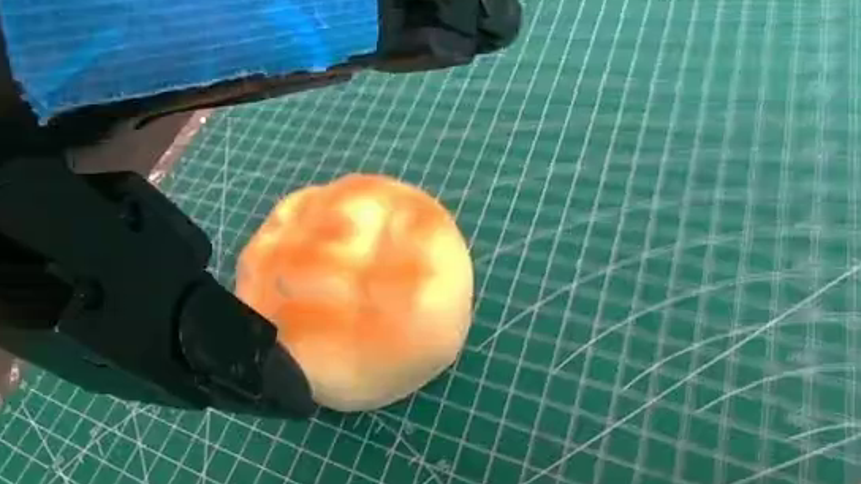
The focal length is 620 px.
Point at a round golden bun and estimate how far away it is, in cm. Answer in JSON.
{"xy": [361, 285], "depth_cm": 17.5}
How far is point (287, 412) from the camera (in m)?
0.110
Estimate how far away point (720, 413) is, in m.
0.172
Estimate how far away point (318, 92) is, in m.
0.304
